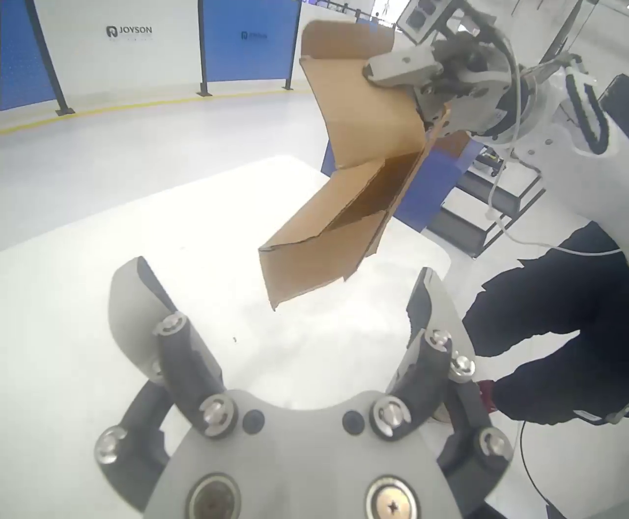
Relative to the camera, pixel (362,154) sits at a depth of 161 mm.
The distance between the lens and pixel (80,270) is 367 mm.
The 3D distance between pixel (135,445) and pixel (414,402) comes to 78 mm.
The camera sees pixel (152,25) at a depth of 2020 mm.
